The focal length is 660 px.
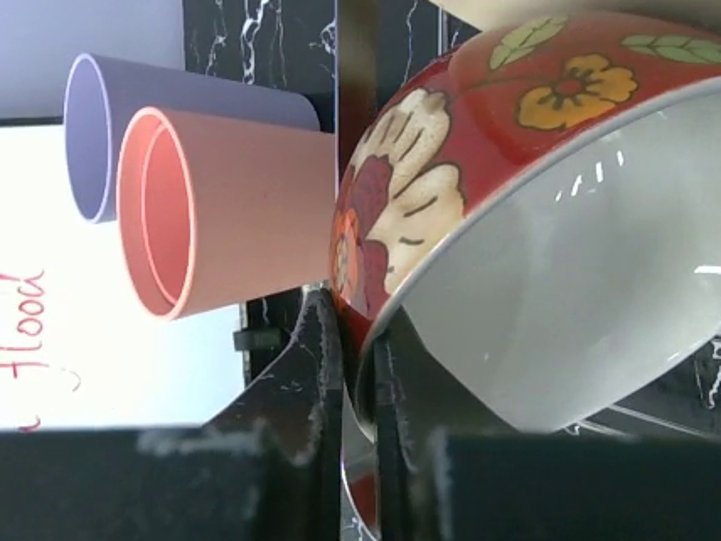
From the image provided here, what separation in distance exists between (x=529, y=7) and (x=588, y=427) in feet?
0.542

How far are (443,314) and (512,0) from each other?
80 mm

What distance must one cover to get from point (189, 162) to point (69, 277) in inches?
9.47

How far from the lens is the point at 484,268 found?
6.91 inches

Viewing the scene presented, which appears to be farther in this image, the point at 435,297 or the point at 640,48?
the point at 435,297

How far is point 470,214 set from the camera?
0.100 meters

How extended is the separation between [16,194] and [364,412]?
0.382m

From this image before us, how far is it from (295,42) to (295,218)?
18.4 cm

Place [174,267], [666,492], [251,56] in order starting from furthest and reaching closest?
[251,56], [174,267], [666,492]

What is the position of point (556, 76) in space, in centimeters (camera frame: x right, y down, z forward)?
(3.3, -3.3, 11.0)

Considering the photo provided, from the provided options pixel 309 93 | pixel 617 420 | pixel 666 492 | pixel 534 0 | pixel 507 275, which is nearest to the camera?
pixel 666 492

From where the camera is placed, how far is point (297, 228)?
0.266m

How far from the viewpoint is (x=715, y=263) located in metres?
0.167

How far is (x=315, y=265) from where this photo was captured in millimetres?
286

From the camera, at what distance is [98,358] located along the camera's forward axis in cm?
44.1

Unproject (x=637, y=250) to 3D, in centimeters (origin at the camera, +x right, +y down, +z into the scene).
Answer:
(7.5, -0.5, 17.6)

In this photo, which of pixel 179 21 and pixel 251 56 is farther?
pixel 179 21

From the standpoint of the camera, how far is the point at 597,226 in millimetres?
176

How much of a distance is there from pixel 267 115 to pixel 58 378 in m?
0.228

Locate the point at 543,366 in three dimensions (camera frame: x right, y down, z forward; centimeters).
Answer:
(5.0, 2.6, 18.3)

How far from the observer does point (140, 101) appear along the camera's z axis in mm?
312

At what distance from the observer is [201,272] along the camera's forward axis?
242 mm

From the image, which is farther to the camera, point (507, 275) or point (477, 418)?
point (507, 275)
